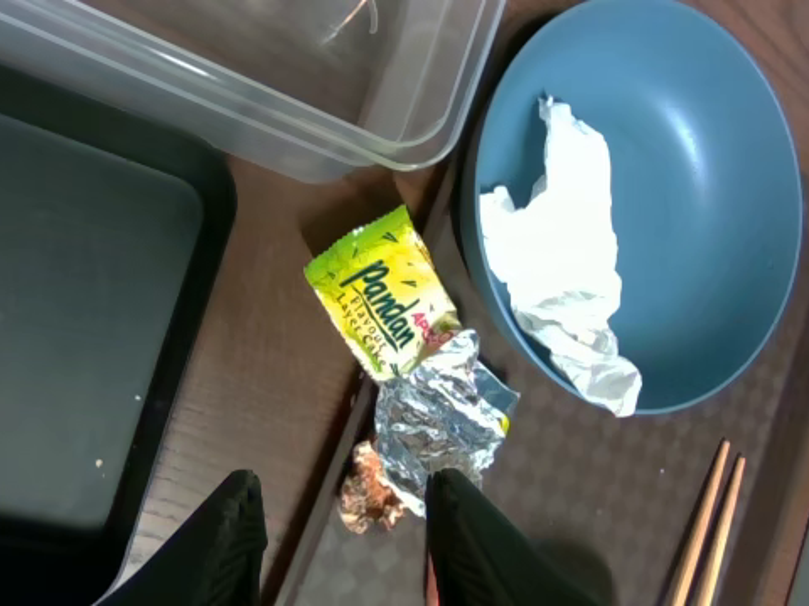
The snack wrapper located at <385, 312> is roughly 5.4 cm across.
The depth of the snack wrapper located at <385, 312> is 24.8 cm.
